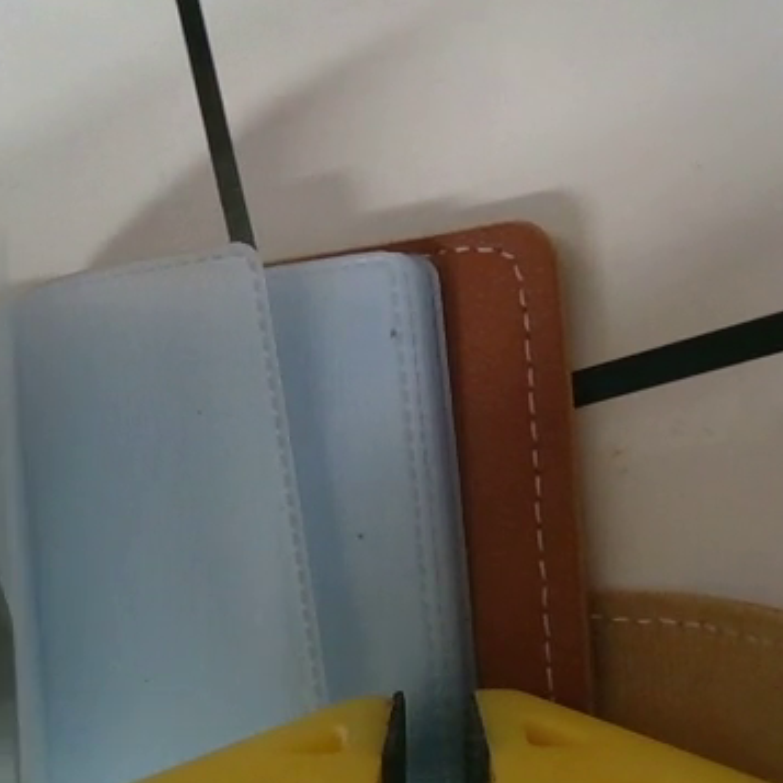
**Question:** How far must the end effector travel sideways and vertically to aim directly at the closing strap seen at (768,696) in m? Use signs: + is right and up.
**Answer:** (0.032, 0.011)

